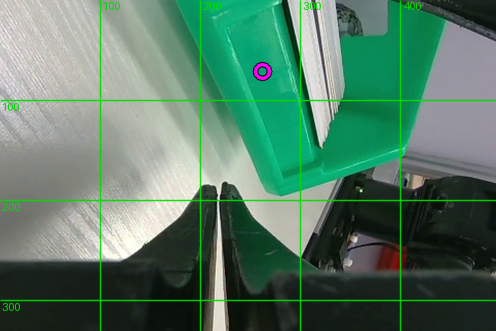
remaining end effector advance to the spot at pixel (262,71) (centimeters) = 2.6
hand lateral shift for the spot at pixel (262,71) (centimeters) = right 1.5
